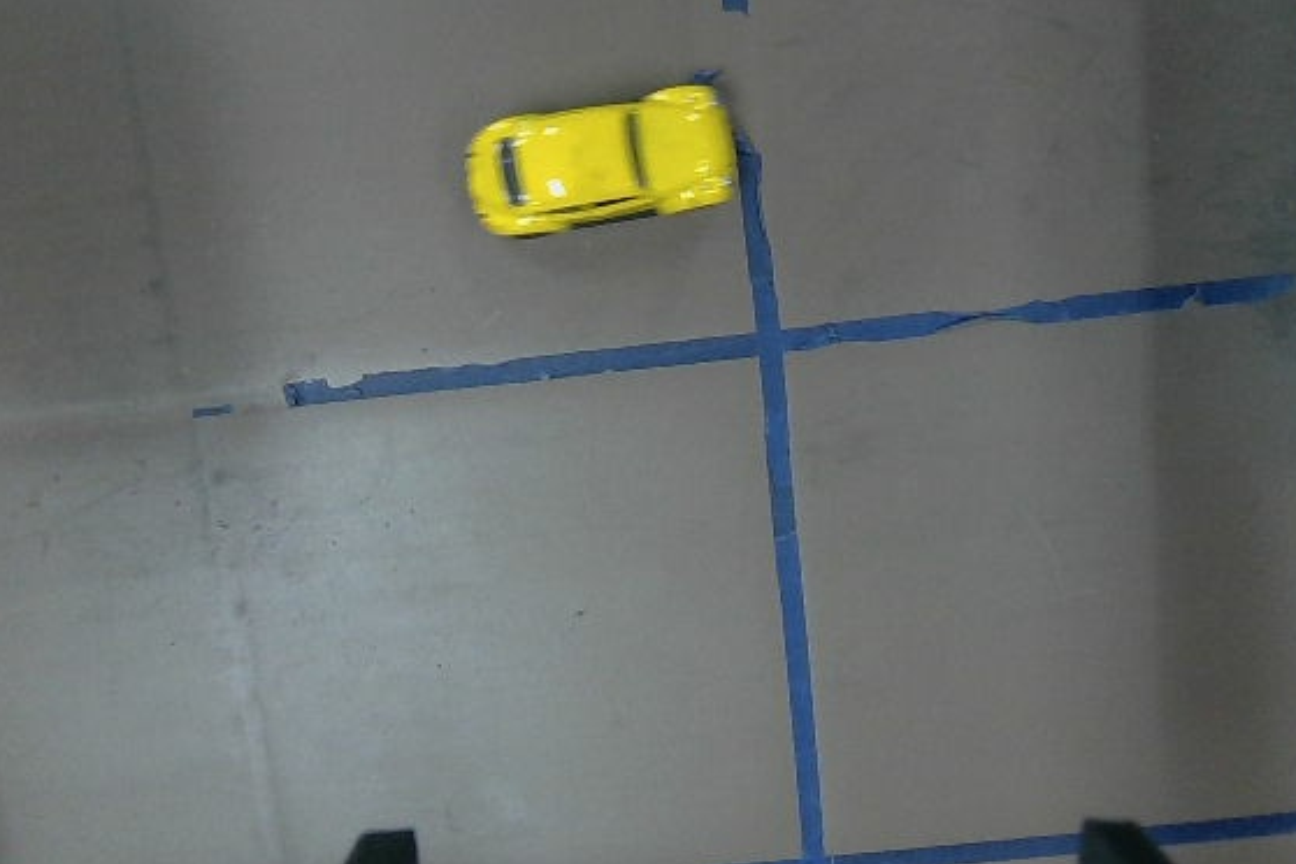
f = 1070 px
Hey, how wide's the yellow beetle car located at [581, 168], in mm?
45 millimeters

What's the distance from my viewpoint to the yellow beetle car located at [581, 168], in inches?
16.8 inches

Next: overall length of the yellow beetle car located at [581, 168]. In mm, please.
108 millimeters

